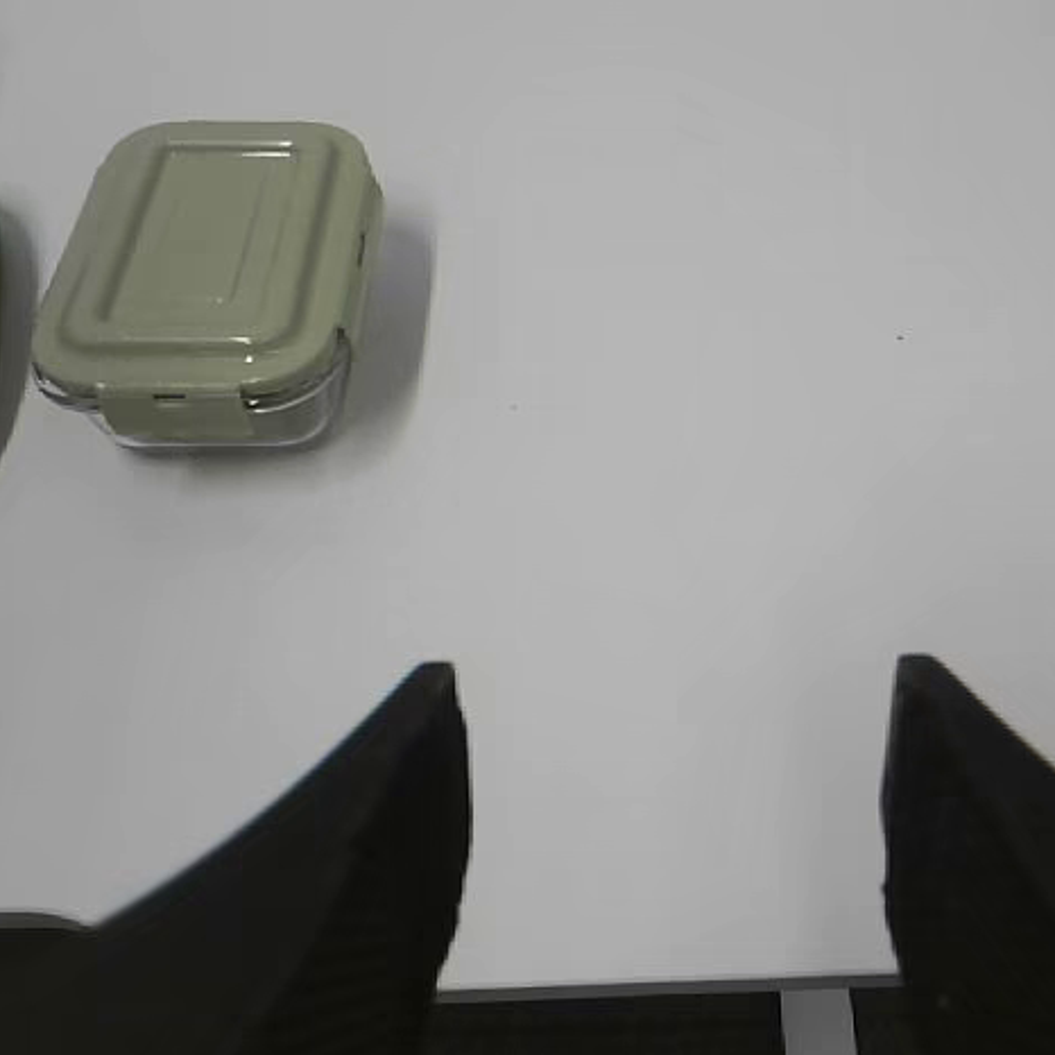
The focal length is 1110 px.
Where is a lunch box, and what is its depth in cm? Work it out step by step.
Pixel: (209, 275)
Edge pixels: (65, 251), (359, 313)
Apparent size = sqrt((359 - 65)^2 + (313 - 251)^2) = 300 px
Real size: about 10.1 cm
Distance = focal length * real size / apparent size = 1110 * 10.1 / 300 = 37.4 cm
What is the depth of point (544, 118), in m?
0.546
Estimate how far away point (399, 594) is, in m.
0.386
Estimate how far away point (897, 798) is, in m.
0.110
